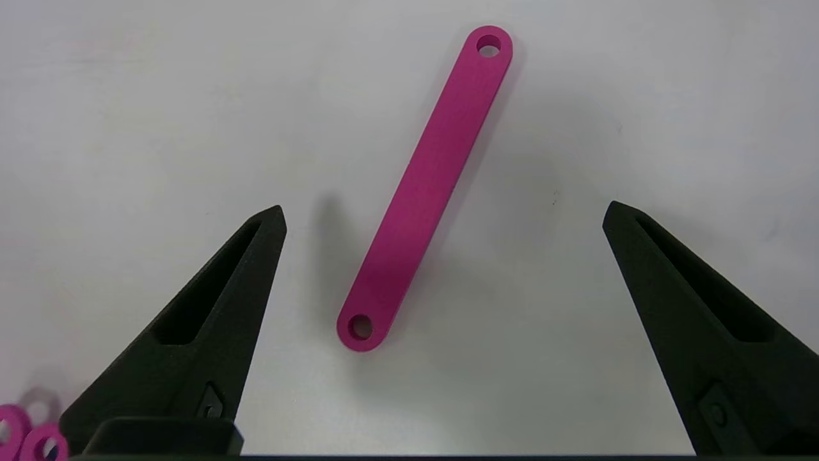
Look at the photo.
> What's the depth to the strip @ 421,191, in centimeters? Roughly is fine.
Close to 15 cm.
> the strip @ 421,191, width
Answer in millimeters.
I'd put it at 19 mm.
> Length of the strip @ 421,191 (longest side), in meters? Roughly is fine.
It's 0.13 m long.
